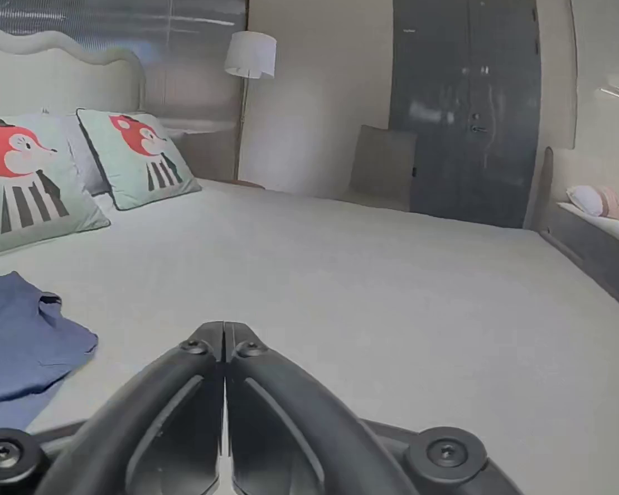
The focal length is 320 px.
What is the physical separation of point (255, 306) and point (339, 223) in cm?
56.7

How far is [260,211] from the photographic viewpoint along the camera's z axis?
3.434 ft

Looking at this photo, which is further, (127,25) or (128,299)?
(127,25)

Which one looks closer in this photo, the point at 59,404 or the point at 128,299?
the point at 59,404

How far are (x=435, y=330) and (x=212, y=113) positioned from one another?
7.651ft

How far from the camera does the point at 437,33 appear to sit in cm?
223.4

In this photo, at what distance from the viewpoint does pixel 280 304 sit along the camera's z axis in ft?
1.774

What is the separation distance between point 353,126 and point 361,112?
0.444ft

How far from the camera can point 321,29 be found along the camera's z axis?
7.864ft

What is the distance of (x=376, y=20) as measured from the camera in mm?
2289

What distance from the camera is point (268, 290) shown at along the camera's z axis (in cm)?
57.8

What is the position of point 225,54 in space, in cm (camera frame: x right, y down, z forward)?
(-65.2, -160.5, 224.0)

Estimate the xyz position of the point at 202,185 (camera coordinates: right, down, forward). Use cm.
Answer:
(-46.1, -26.5, 129.4)

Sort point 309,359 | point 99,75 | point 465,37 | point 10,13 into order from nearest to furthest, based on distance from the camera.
point 309,359, point 10,13, point 99,75, point 465,37

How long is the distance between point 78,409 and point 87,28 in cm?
152.3

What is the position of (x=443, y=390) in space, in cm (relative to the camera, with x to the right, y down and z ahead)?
(18.4, 19.2, 38.5)

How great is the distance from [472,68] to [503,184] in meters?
1.047

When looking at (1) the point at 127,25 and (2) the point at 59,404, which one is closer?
(2) the point at 59,404

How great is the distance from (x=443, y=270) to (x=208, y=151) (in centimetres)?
210.0

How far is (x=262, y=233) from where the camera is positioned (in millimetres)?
858

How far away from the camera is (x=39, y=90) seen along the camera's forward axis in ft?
2.525

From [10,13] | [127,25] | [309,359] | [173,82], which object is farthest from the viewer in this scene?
[173,82]

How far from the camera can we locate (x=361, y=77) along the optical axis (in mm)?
2494
